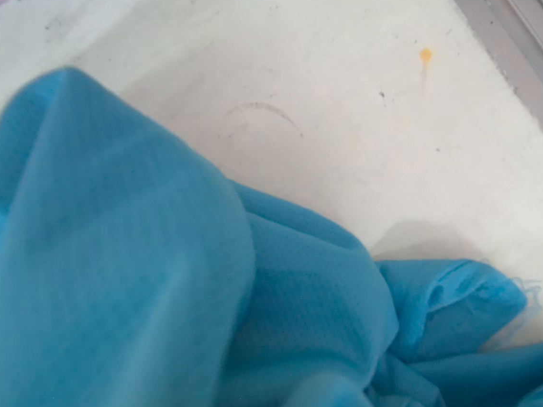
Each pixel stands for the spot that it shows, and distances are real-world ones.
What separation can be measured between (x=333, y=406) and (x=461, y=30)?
132 millimetres

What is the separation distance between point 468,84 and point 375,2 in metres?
0.05

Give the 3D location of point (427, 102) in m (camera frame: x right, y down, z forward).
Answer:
(0.060, -0.036, 0.117)

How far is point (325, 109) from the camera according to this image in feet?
0.41

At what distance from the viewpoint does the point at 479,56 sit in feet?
0.38

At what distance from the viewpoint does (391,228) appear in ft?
0.37

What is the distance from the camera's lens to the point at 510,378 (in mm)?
83

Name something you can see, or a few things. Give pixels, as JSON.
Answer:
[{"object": "cloth", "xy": [180, 329]}]

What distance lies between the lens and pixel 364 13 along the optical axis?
128 mm

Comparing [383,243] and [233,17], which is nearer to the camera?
[383,243]

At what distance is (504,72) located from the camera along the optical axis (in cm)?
11.3

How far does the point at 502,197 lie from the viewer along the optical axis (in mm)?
106

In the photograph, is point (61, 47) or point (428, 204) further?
point (61, 47)

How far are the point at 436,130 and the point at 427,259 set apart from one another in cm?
4.7

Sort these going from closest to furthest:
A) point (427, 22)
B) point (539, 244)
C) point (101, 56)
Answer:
point (539, 244) → point (427, 22) → point (101, 56)

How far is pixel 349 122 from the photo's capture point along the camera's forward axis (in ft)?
0.40

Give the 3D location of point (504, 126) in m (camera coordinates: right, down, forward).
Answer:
(0.088, -0.028, 0.110)

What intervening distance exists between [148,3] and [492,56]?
0.451 ft
